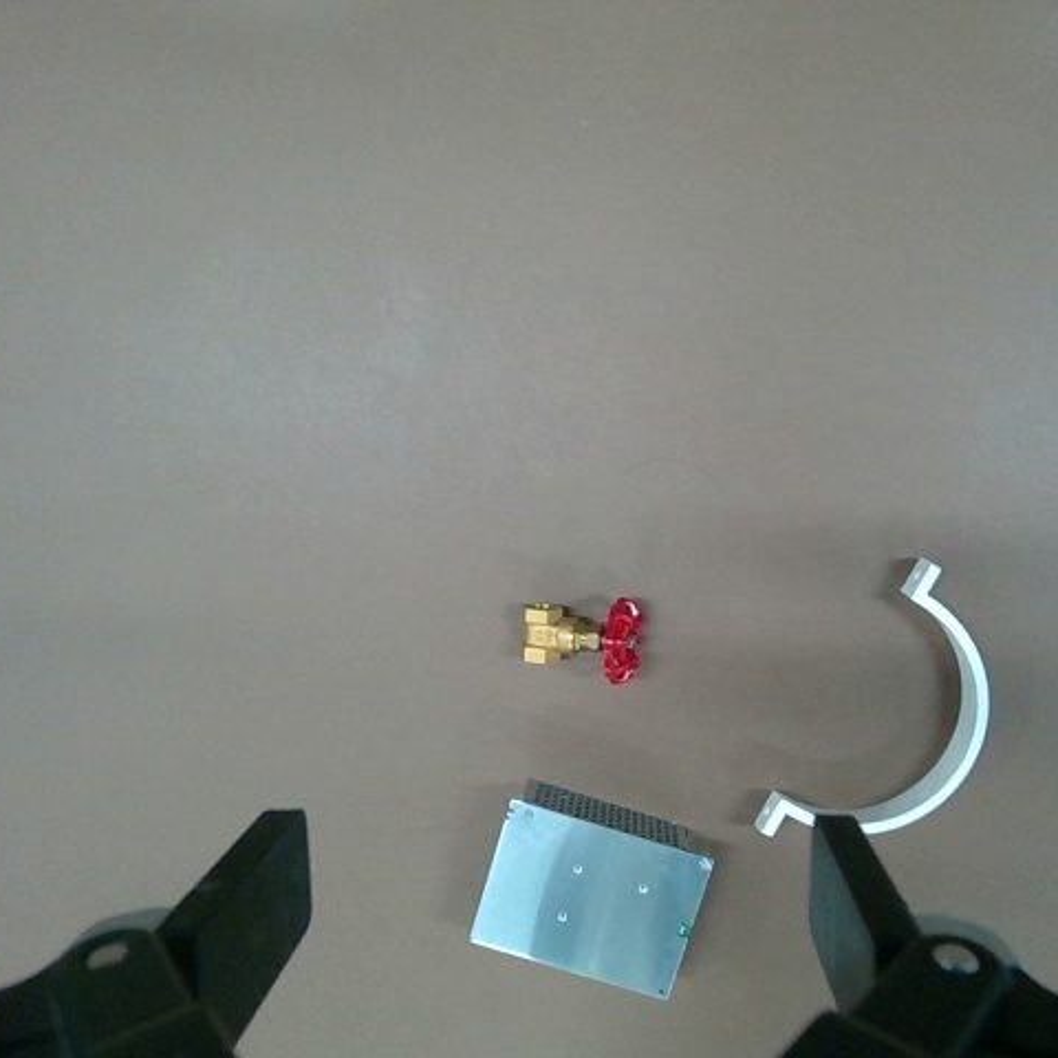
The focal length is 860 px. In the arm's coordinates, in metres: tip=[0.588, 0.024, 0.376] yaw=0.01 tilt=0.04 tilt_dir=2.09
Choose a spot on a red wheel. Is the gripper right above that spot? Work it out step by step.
Red wheel: pixel (624, 640)
Where the gripper would land: (607, 610)
Error right in the picture ~ 0.010 m
Error up in the picture ~ -0.017 m
Picture right, in the arm's axes = (cos(yaw), sin(yaw)) = (cos(0.01), sin(0.01)) = (1.000, 0.010)
Picture up, in the arm's axes = (-sin(yaw), cos(yaw)) = (-0.010, 1.000)
Move = error right * picture right + error up * picture up = 0.010 * (1.000, 0.010) + (-0.017) * (-0.010, 1.000) = (0.010, -0.017) m
Goal = tip + move = (0.588, 0.024) + (0.010, -0.017) = (0.598, 0.007) m
Length of the move = sqrt(0.010**2 + (-0.017)**2) = 0.01972 m
Lined up (within 0.02 m)? 0.01972 < 0.02, so yes
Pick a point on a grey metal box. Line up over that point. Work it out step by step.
Grey metal box: pixel (589, 900)
Where the gripper would land: (607, 610)
Error right in the picture ~ -0.014 m
Error up in the picture ~ -0.180 m
Picture right, in the arm's axes = (cos(yaw), sin(yaw)) = (cos(0.01), sin(0.01)) = (1.000, 0.010)
Picture up, in the arm's axes = (-sin(yaw), cos(yaw)) = (-0.010, 1.000)
Move = error right * picture right + error up * picture up = -0.014 * (1.000, 0.010) + (-0.180) * (-0.010, 1.000) = (-0.012, -0.180) m
Goal = tip + move = (0.588, 0.024) + (-0.012, -0.180) = (0.576, -0.156) m
Length of the move = sqrt((-0.012)**2 + (-0.180)**2) = 0.180 m
Lined up before the move (within 0.02 m)? 0.180 >= 0.02, so no
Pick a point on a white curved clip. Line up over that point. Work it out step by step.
White curved clip: pixel (973, 715)
Where the gripper would land: (607, 610)
Error right in the picture ~ 0.223 m
Error up in the picture ~ -0.070 m
Picture right, in the arm's axes = (cos(yaw), sin(yaw)) = (cos(0.01), sin(0.01)) = (1.000, 0.010)
Picture up, in the arm's axes = (-sin(yaw), cos(yaw)) = (-0.010, 1.000)
Move = error right * picture right + error up * picture up = 0.223 * (1.000, 0.010) + (-0.070) * (-0.010, 1.000) = (0.224, -0.068) m
Goal = tip + move = (0.588, 0.024) + (0.224, -0.068) = (0.812, -0.044) m
Length of the move = sqrt(0.224**2 + (-0.068)**2) = 0.234 m
Lined up before the move (within 0.02 m)? 0.234 >= 0.02, so no
